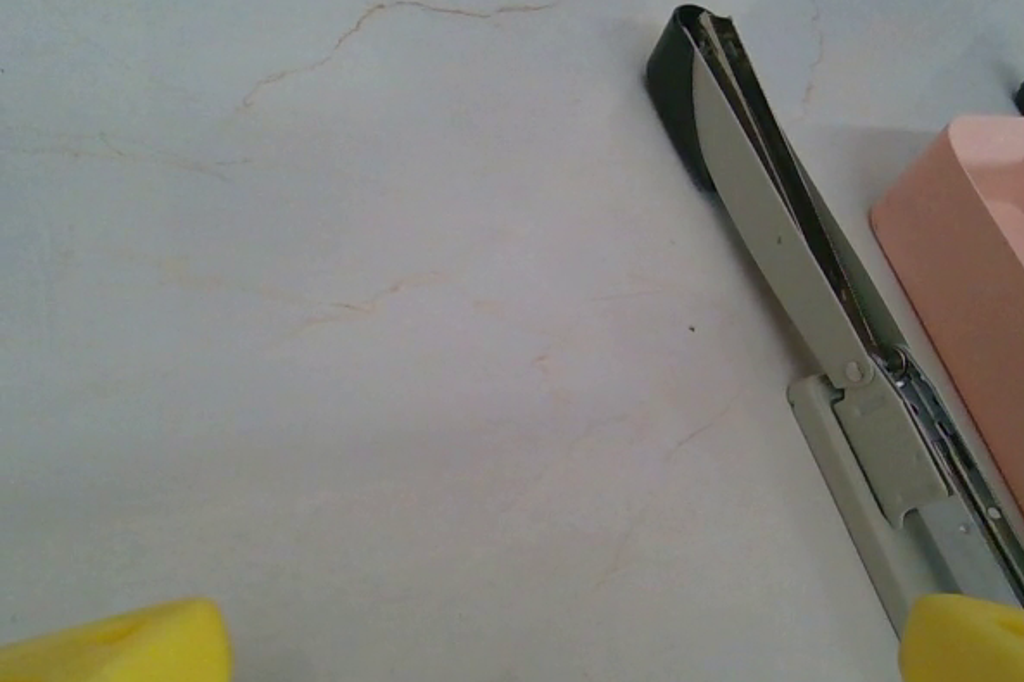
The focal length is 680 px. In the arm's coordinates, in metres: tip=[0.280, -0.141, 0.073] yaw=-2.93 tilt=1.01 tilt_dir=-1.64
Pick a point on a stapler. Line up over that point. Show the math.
Stapler: at (935, 518)
Where the gripper would land: (452, 671)
Error right in the picture ≈ 0.124 m
Error up in the picture ≈ 0.040 m
Picture right, in the arm's axes = (cos(yaw), sin(yaw)) = (cos(-2.93), sin(-2.93)) = (-0.978, -0.210)
Picture up, in the arm's axes = (-sin(yaw), cos(yaw)) = (0.210, -0.978)
Move = error right × picture right + error up × picture up = 0.124 × (-0.978, -0.210) + 0.040 × (0.210, -0.978) = (-0.113, -0.065) m
New position = tip + move = (0.280, -0.141) + (-0.113, -0.065) = (0.167, -0.206) m
Length of the move = √((-0.113)² + (-0.065)²) = 0.130 m
Lined up before moving (within 0.02 m)? 0.130 ≥ 0.02, so no
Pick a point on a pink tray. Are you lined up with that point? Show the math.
Pink tray: at (992, 225)
Where the gripper would land: (452, 671)
Error right in the picture ≈ 0.161 m
Error up in the picture ≈ 0.136 m
Picture right, in the arm's axes = (cos(yaw), sin(yaw)) = (cos(-2.93), sin(-2.93)) = (-0.978, -0.210)
Picture up, in the arm's axes = (-sin(yaw), cos(yaw)) = (0.210, -0.978)
Move = error right × picture right + error up × picture up = 0.161 × (-0.978, -0.210) + 0.136 × (0.210, -0.978) = (-0.129, -0.167) m
New position = tip + move = (0.280, -0.141) + (-0.129, -0.167) = (0.151, -0.308) m
Length of the move = √((-0.129)² + (-0.167)²) = 0.211 m
Lined up (within 0.02 m)? 0.211 ≥ 0.02, so no
